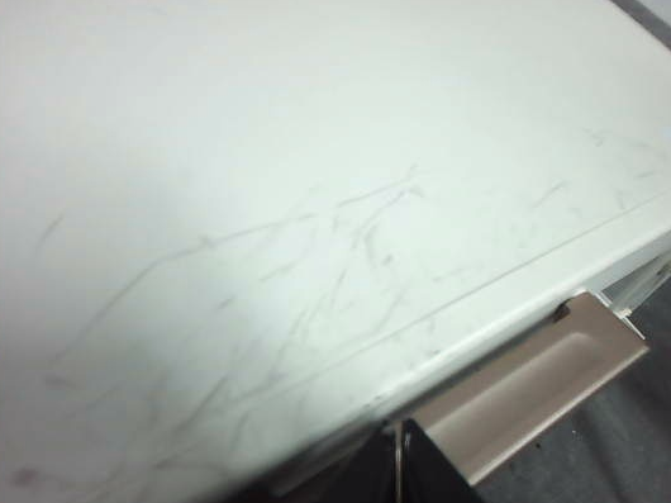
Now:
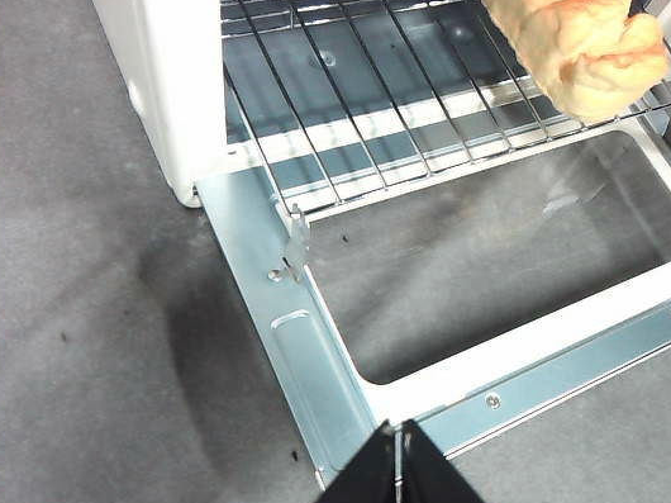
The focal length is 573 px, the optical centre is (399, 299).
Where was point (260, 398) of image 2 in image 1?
out of view
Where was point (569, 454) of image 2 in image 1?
out of view
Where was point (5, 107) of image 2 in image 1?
out of view
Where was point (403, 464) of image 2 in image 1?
on the gripper
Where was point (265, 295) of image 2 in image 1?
out of view
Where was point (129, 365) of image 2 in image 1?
out of view
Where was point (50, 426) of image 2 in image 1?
out of view
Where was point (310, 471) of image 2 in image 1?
out of view
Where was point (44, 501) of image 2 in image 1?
out of view
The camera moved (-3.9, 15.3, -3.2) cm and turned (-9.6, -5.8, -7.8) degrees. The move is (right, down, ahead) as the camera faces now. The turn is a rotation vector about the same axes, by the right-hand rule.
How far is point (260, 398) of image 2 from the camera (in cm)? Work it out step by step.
Same point in image 1: out of view, so can't triangulate
Depth by eye ≈ 28.1 cm
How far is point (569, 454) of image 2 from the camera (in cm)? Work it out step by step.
Same point in image 1: out of view, so can't triangulate
Depth by eye ≈ 30.8 cm
